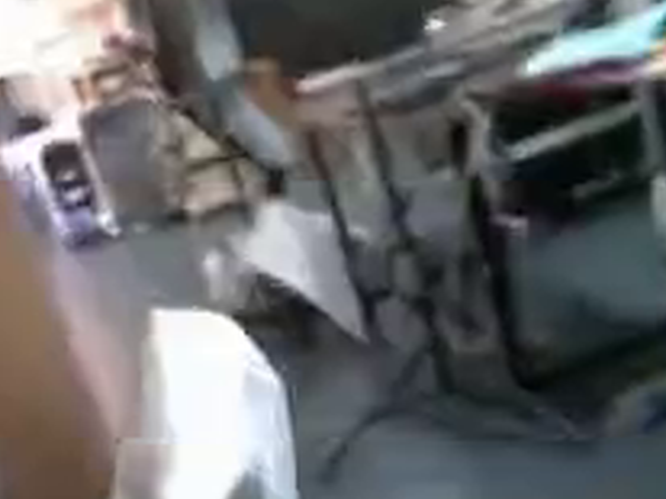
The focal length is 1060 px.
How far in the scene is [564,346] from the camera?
10.185 feet

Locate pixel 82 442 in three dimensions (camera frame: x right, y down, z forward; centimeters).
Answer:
(-26.5, 20.5, 109.5)

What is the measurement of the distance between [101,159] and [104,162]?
0.096 ft

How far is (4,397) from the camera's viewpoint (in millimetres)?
1141

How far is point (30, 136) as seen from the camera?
22.769ft

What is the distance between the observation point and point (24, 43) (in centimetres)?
665.0

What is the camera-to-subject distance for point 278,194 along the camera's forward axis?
428.8 centimetres

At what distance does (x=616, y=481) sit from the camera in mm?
683

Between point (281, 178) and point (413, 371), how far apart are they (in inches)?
55.74

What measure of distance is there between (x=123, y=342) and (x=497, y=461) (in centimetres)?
231.5

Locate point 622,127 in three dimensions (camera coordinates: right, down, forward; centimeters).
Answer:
(108.4, -46.2, 438.5)

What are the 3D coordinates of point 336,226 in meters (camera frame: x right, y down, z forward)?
(-0.001, -0.075, 3.709)

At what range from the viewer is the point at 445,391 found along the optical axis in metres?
2.77

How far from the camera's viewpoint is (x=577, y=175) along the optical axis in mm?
4488

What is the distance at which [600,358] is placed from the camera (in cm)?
287.2

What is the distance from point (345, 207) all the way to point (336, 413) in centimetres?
107.2

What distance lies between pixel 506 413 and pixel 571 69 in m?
0.95
